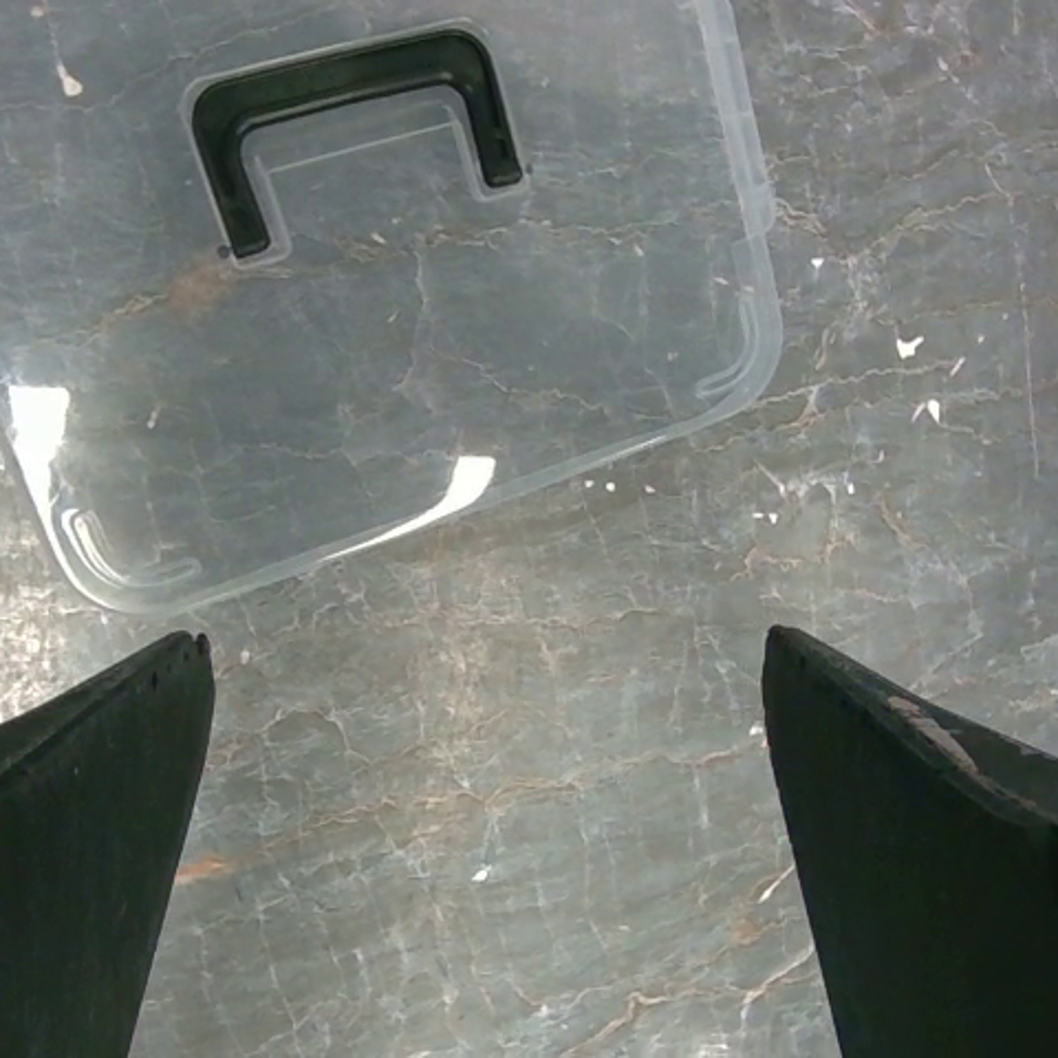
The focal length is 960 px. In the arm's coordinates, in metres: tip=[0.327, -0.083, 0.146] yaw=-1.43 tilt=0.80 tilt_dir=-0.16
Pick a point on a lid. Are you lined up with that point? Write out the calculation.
Lid: pixel (320, 254)
Where the gripper would land if lowered straight down: (354, 539)
Gap right in the picture ~ -0.008 m
Gap up in the picture ~ 0.080 m
Picture right, in the arm's axes = (cos(yaw), sin(yaw)) = (cos(-1.43), sin(-1.43)) = (0.140, -0.990)
Picture up, in the arm's axes = (-sin(yaw), cos(yaw)) = (0.990, 0.140)
Move = gap right * picture right + gap up * picture up = -0.008 * (0.140, -0.990) + 0.080 * (0.990, 0.140) = (0.078, 0.019) m
New position = tip + move = (0.327, -0.083) + (0.078, 0.019) = (0.405, -0.064) m
Length of the move = sqrt(0.078**2 + 0.019**2) = 0.080 m
Lined up (within 0.02 m)? 0.080 >= 0.02, so no
